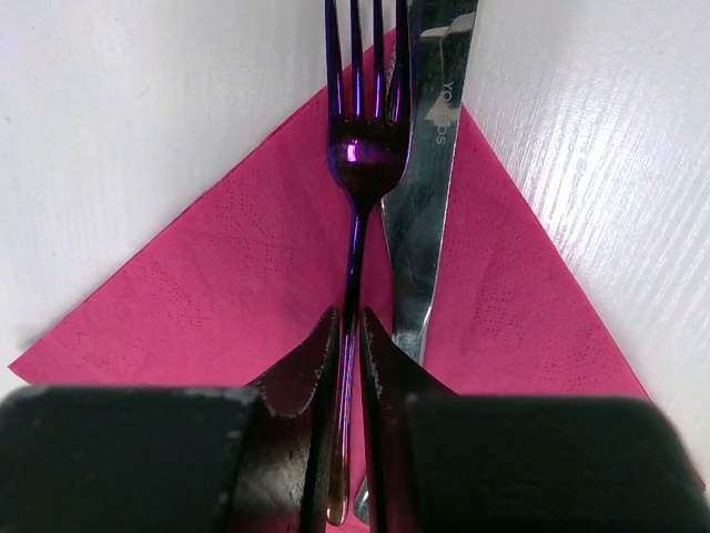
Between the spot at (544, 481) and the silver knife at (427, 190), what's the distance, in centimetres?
approximately 10.3 centimetres
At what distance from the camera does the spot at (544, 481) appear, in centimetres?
approximately 3.0 centimetres
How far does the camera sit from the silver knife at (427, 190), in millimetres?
approximately 125 millimetres
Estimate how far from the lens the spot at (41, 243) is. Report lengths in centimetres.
approximately 15.7 centimetres
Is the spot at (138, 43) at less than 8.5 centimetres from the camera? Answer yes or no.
no
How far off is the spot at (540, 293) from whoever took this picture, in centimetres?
approximately 13.8 centimetres
